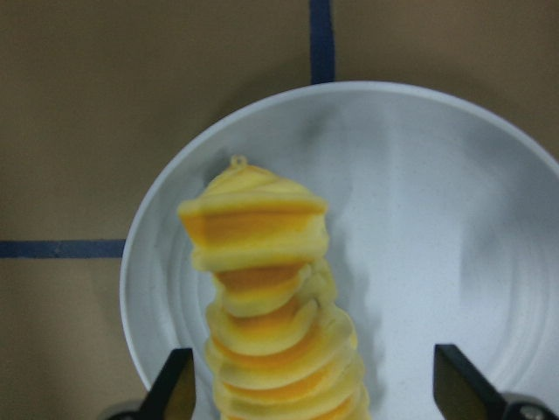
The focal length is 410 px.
Input: ok so the point at (x=429, y=115) and the point at (x=62, y=231), which one is further away from the camera in this shot
Output: point at (x=62, y=231)
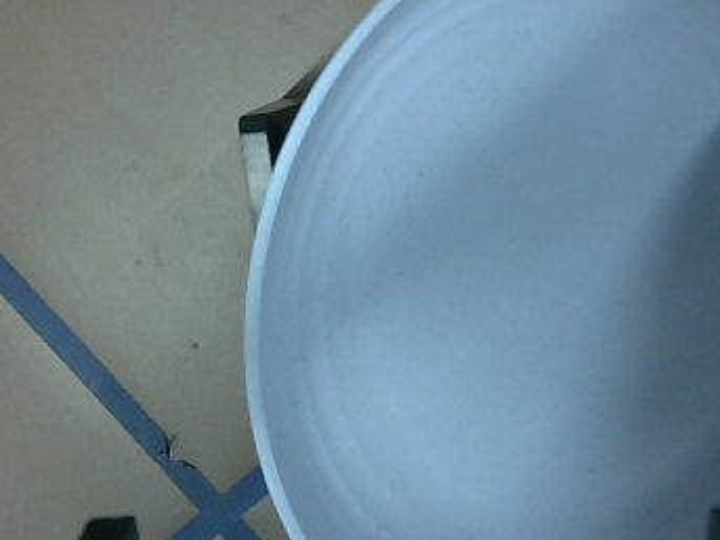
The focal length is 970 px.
Input: ok so the point at (x=15, y=461) and the point at (x=448, y=431), which one is further away from the camera in this shot
Output: point at (x=15, y=461)
